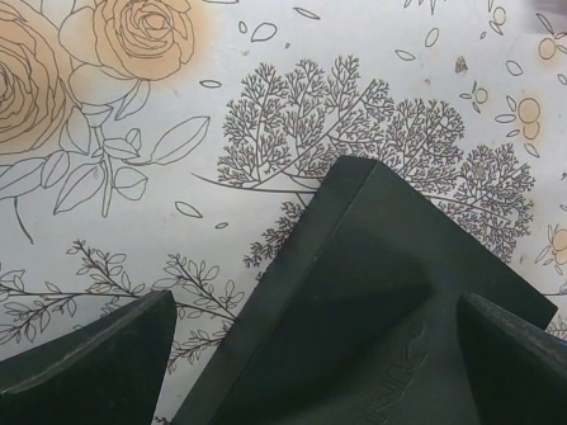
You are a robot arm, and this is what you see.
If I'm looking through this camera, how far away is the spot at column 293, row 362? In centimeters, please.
14.3 cm
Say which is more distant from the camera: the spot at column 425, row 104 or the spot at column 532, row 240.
the spot at column 532, row 240
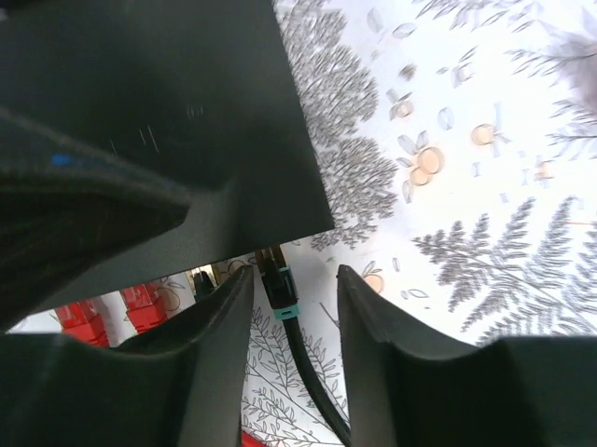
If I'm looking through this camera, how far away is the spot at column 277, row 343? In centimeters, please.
17.4 cm
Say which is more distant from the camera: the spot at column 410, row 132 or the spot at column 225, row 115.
the spot at column 410, row 132
